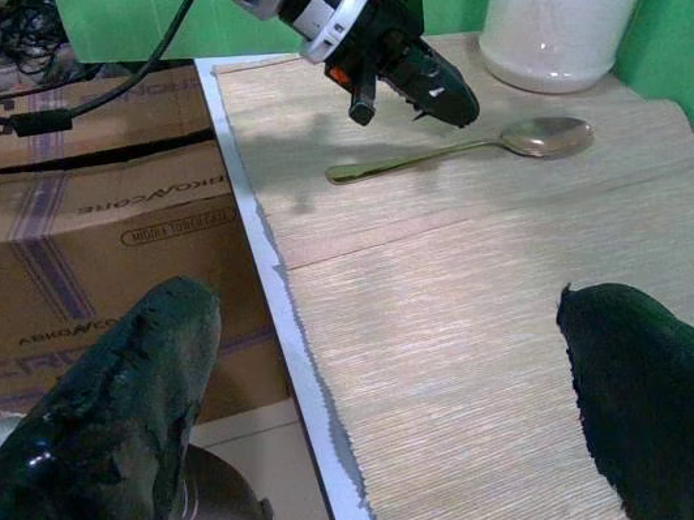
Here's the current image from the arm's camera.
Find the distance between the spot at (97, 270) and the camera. 608 millimeters.
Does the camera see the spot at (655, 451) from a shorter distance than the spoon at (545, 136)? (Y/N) Y.
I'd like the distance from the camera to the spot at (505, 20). 419 millimeters.
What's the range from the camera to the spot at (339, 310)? 279 millimeters.
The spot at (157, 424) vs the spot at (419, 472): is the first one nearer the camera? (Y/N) Y.
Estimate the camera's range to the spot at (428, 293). 286 millimeters.
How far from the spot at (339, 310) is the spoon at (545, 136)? 208 millimeters.
